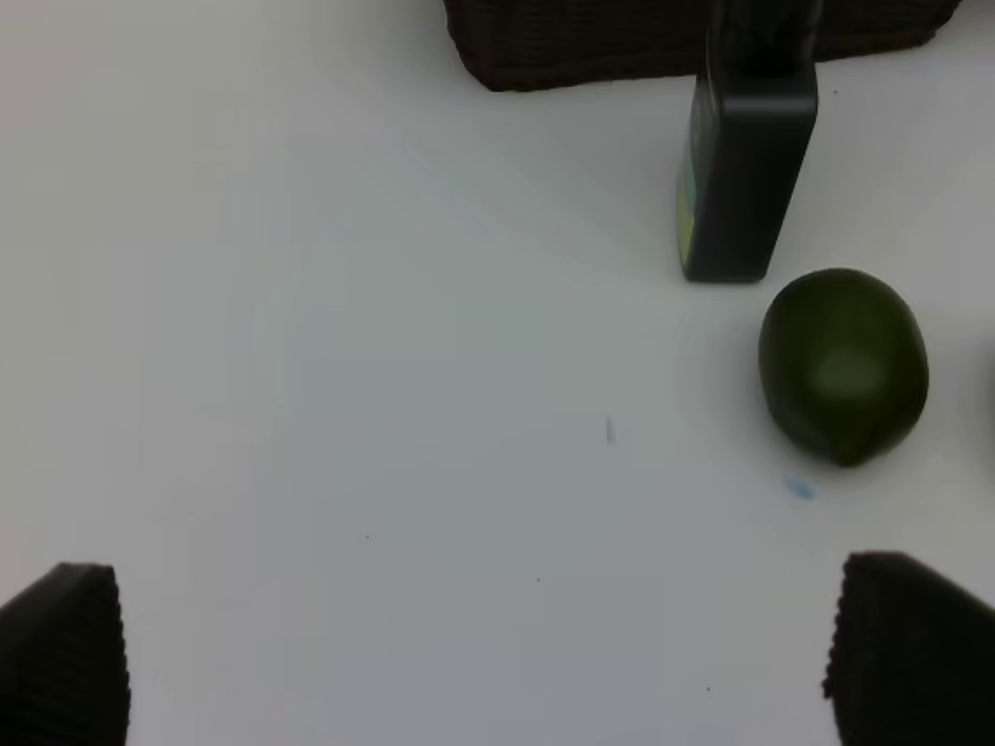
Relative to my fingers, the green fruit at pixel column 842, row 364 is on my right.
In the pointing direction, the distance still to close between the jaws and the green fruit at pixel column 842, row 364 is 0.232 m.
